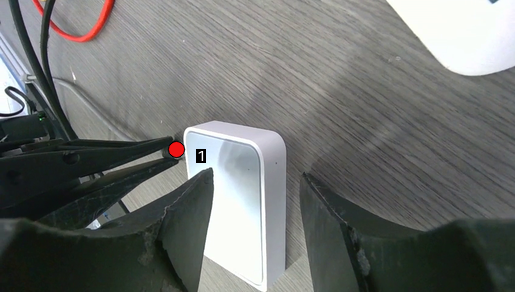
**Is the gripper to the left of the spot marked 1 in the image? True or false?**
False.

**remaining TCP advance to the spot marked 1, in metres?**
0.056

